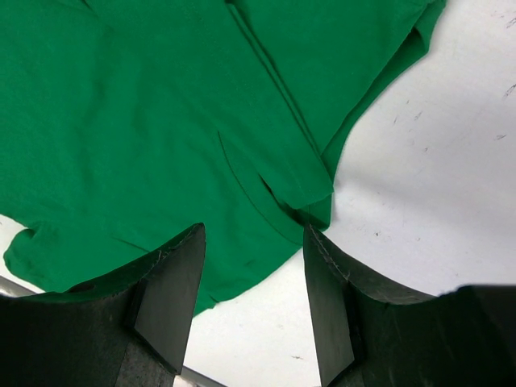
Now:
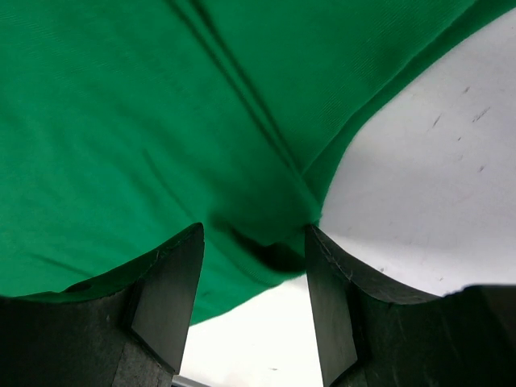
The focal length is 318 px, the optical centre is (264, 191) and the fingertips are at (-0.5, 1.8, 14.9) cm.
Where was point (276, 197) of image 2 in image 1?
[305, 170]
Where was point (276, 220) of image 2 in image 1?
[304, 189]
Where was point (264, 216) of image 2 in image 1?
[296, 186]
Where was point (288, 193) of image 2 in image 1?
[312, 167]
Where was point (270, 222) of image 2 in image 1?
[300, 190]
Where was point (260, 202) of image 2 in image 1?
[294, 175]
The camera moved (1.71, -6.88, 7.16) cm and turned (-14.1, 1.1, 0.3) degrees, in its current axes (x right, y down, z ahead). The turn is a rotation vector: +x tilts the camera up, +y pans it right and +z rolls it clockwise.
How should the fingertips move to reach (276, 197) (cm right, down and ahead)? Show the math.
In image 1: (305, 170)
Lens distortion: small
Corrected for the turn = (305, 170) rotated by (14.1, -1.1, -0.3) degrees = (300, 88)
Parallax in y = 88 − 197 = -109 px
Pixels from centre = 88 − 191 = -103 px
Depth = (focal length × move down − pixels from centre × move ahead) ÷ parallax = (318 × (-6.88) − (-103) × 7.16) ÷ (-109) = (-2187.84 − (-737.48)) ÷ (-109) = -1450.36 ÷ (-109) = 13.3 cm
Right of the camera = (x − centre x) × depth ÷ focal length = (276 − 264) × 13.3 ÷ 318 = 0.5 cm
Down from the camera = (y − centre y) × depth ÷ focal length = (197 − 191) × 13.3 ÷ 318 = 0.3 cm
From the fingertips = (right, down, depth) − fingertips = (0.5, 0.3, 13.3) − (-0.5, 1.8, 14.9) = (1.0, -1.5, -1.6) cm
Is that point where the fingertips would close? no
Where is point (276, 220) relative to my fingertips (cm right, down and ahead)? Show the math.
In image 1: (304, 189)
Lens distortion: small
Corrected for the turn = (304, 189) rotated by (14.1, -1.1, -0.3) degrees = (299, 109)
Parallax in y = 109 − 220 = -111 px
Pixels from centre = 109 − 191 = -82 px
Depth = (focal length × move down − pixels from centre × move ahead) ÷ parallax = (318 × (-6.88) − (-82) × 7.16) ÷ (-111) = (-2187.84 − (-587.12)) ÷ (-111) = -1600.72 ÷ (-111) = 14.4 cm
Right of the camera = (x − centre x) × depth ÷ focal length = (276 − 264) × 14.4 ÷ 318 = 0.5 cm
Down from the camera = (y − centre y) × depth ÷ focal length = (220 − 191) × 14.4 ÷ 318 = 1.3 cm
From the fingertips = (right, down, depth) − fingertips = (0.5, 1.3, 14.4) − (-0.5, 1.8, 14.9) = (1.0, -0.5, -0.5) cm
Is that point where the fingertips would close? yes
